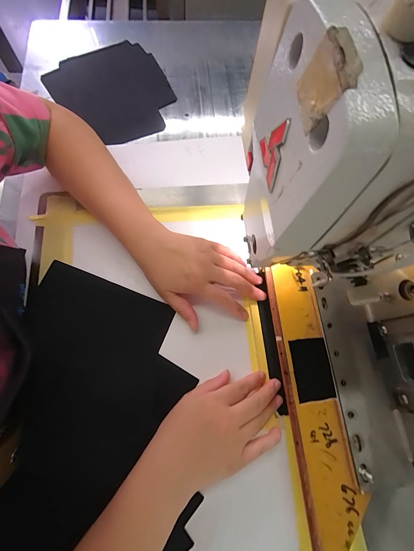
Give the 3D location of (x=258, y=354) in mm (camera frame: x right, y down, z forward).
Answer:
(63, 97, 311)

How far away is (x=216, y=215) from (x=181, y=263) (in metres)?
0.117

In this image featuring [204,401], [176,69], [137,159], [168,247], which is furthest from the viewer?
[176,69]

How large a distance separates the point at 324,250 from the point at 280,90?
99 mm

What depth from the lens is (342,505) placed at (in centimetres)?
24.4

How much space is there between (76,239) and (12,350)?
153mm

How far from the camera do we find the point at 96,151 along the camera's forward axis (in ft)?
1.062

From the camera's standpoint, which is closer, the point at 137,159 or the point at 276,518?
the point at 276,518

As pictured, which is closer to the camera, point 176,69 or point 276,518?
point 276,518

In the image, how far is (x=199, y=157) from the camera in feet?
1.307

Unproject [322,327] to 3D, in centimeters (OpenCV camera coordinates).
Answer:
(13.3, 6.0, 29.3)

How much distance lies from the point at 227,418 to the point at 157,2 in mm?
1114

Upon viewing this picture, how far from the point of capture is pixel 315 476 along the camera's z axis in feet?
0.827

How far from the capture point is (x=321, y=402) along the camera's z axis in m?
0.273

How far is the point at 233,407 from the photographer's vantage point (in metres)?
0.250

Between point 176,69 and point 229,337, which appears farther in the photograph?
point 176,69

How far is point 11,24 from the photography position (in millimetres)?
1633

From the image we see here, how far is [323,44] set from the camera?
102 mm

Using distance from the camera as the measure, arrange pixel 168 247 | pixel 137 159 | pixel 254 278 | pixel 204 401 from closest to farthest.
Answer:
pixel 204 401 < pixel 168 247 < pixel 254 278 < pixel 137 159

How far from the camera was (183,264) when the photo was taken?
294mm

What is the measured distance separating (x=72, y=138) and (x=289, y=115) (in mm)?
289

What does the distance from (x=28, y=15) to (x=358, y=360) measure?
253.1cm

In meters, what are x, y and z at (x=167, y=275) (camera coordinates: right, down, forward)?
(-0.045, 0.000, 0.295)
